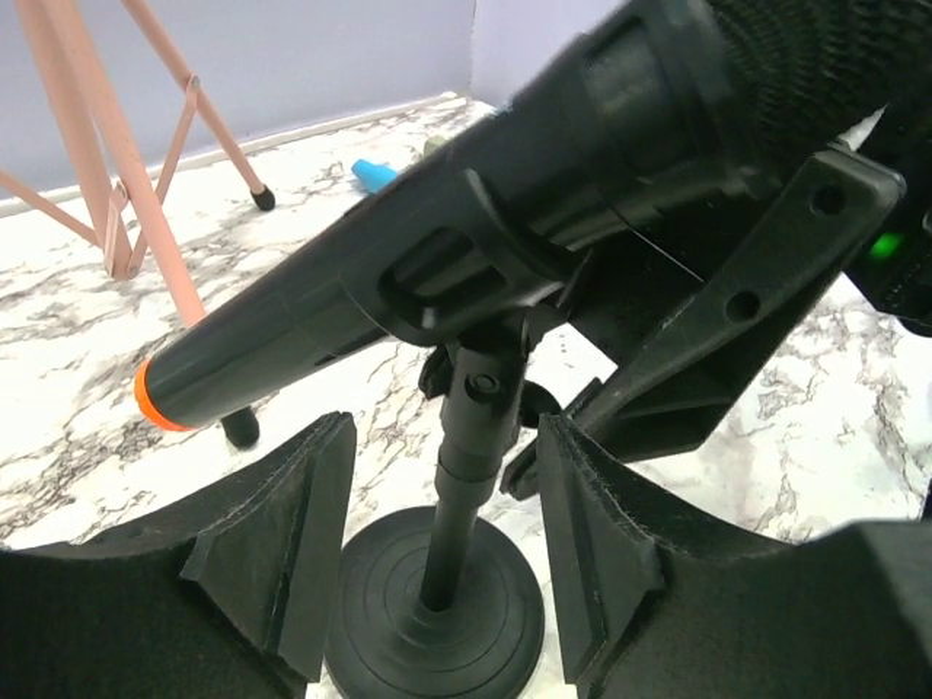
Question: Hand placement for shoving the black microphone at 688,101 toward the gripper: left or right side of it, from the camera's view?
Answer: right

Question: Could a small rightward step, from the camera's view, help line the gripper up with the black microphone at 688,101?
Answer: yes

